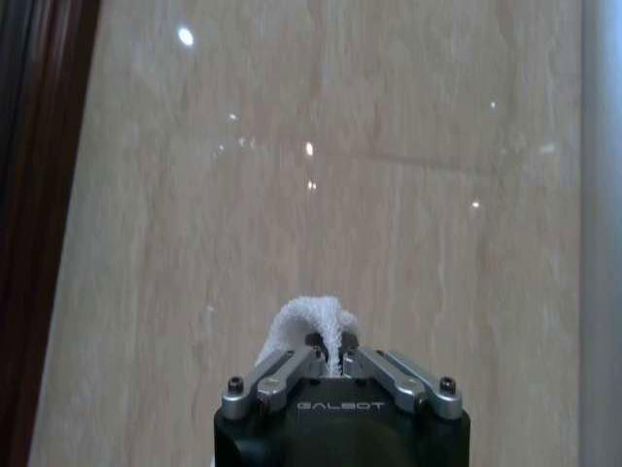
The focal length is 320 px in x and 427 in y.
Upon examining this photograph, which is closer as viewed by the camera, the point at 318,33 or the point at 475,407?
the point at 475,407

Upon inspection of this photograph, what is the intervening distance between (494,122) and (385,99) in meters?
0.110

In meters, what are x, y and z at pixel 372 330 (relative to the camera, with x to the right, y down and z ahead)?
(0.053, 0.063, 0.295)

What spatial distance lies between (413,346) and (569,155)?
209 millimetres

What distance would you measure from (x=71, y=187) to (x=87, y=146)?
3.5cm

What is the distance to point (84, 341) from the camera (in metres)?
0.299

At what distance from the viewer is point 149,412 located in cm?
29.3

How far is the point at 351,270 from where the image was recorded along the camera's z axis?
30.1 centimetres

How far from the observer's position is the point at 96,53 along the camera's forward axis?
326mm

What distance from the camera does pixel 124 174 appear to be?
31.4cm

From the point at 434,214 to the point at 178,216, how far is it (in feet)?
0.824

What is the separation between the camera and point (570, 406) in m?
0.285

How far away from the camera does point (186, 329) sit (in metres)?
0.299

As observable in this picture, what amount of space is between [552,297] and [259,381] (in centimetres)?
29.8

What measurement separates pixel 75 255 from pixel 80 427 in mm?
123

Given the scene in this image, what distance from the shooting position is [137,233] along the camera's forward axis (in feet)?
1.013

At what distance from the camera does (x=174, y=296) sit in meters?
0.302

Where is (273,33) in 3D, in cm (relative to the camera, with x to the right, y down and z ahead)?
(-4.3, -16.0, 32.3)

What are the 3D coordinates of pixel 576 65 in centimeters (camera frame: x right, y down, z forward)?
(26.1, -13.1, 31.4)
